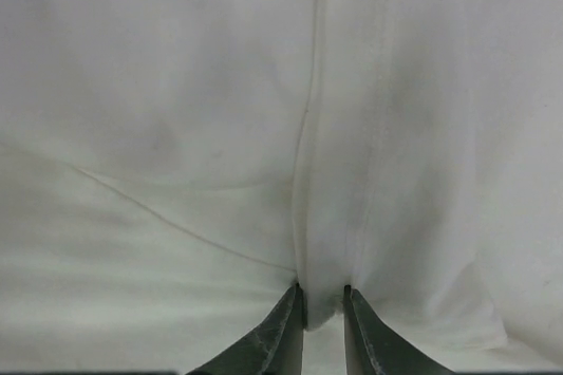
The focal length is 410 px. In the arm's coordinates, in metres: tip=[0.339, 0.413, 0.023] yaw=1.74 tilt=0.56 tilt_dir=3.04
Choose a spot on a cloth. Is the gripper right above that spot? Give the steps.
Cloth: pixel (206, 147)
Going straight down, the gripper lands at: (322, 298)
Gap right in the picture: about -0.035 m
Gap up in the picture: about 0.055 m
Picture right, in the arm's axes = (cos(yaw), sin(yaw)) = (cos(1.74), sin(1.74)) = (-0.168, 0.986)
Picture up, in the arm's axes = (-sin(yaw), cos(yaw)) = (-0.986, -0.168)
Move = gap right * picture right + gap up * picture up = -0.035 * (-0.168, 0.986) + 0.055 * (-0.986, -0.168) = (-0.048, -0.044) m
Goal = tip + move = (0.339, 0.413) + (-0.048, -0.044) = (0.291, 0.369) m
Length of the move = sqrt((-0.048)^2 + (-0.044)^2) = 0.065 m
Lined up (within 0.02 m)? 0.065 >= 0.02, so no
